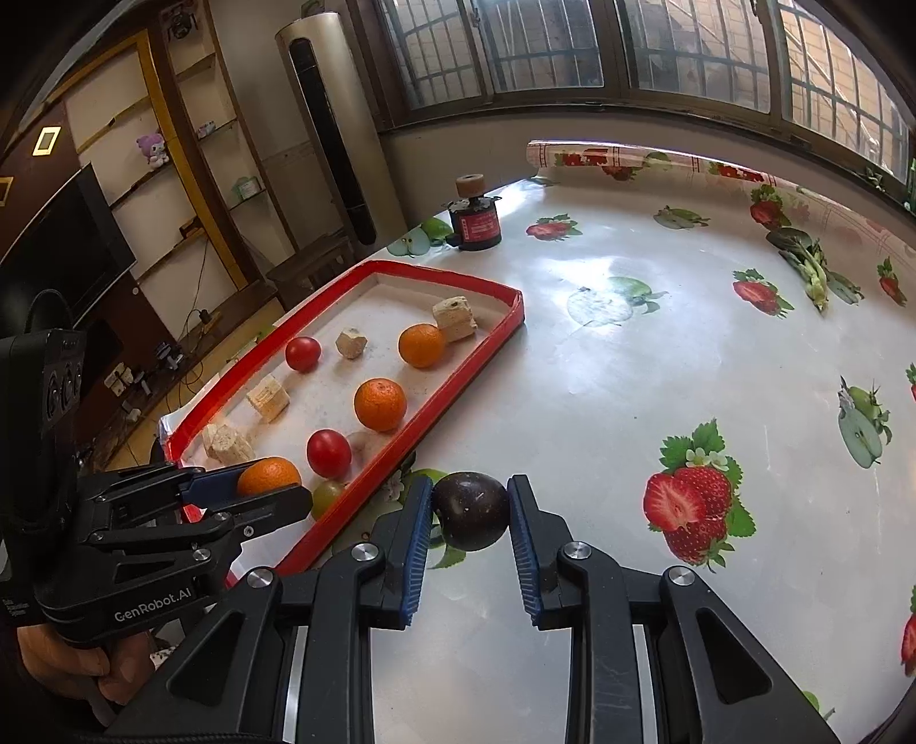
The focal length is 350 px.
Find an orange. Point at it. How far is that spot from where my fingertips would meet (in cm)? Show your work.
Where the fingertips would meet: at (470, 491), depth ≈ 12.9 cm
Orange: at (379, 401), depth ≈ 22.1 cm
Forward = object depth - fingertip depth = 22.1 - 12.9 = 9.2 cm
Right of the fingertips ≈ -5.7 cm
Down from the fingertips ≈ -3.2 cm
Straight-line distance = sqrt(forward^2 + right^2 + down^2) = sqrt(9.2^2 + (-5.7)^2 + (-3.2)^2) = 11.3 cm
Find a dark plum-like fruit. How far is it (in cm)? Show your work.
Location: (469, 502)
Edges: (439, 521), (507, 495)
Size in the image = sqrt((507 - 439)^2 + (521 - 495)^2) = 73 px
Real size ≈ 2.4 cm
Depth = focal length * real size / size in the image = 350 * 2.4 / 73 = 11.5 cm
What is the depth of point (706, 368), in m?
0.218
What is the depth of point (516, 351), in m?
0.270
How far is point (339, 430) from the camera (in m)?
0.248
